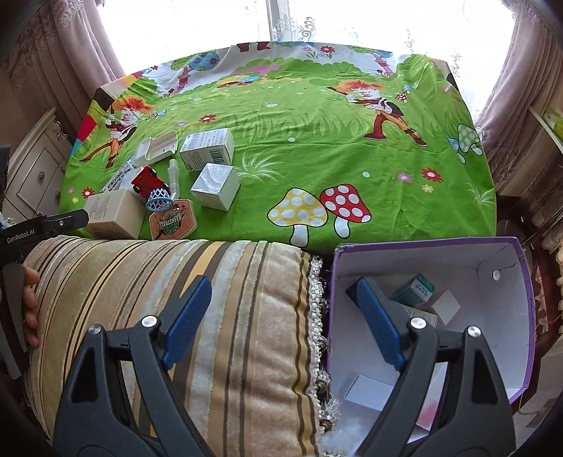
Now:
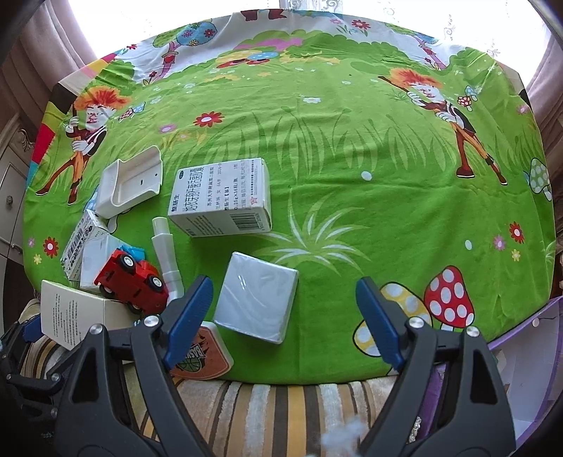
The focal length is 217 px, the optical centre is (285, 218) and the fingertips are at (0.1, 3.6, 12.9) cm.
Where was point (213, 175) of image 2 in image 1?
[204, 135]
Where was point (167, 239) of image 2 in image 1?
[176, 169]
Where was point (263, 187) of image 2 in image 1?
[226, 138]
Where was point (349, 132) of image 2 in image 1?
[288, 120]
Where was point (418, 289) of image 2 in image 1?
[314, 192]
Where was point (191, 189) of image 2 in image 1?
[193, 141]
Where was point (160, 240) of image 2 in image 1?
[172, 169]
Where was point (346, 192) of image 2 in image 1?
[277, 147]
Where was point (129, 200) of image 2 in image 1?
[156, 156]
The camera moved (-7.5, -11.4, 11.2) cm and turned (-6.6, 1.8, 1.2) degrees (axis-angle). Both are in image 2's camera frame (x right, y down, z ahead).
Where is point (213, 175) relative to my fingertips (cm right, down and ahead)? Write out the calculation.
Match in image 1: (204, 135)
Lens distortion: too large to triangulate
Estimated depth ≈ 14.1 cm
Right of the camera ≈ -4.9 cm
Down from the camera ≈ -2.9 cm
From the fingertips = (right, down, depth) - fingertips = (-4.9, -2.9, 14.1) - (0.1, 3.6, 12.9) = (-5.0, -6.5, 1.2) cm
Between the fingers? no
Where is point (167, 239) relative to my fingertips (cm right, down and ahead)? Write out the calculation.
Match in image 1: (176, 169)
Lens distortion: too large to triangulate
Estimated depth ≈ 14.7 cm
Right of the camera ≈ -8.9 cm
Down from the camera ≈ 1.6 cm
From the fingertips = (right, down, depth) - fingertips = (-8.9, 1.6, 14.7) - (0.1, 3.6, 12.9) = (-9.0, -2.0, 1.8) cm
Between the fingers? no
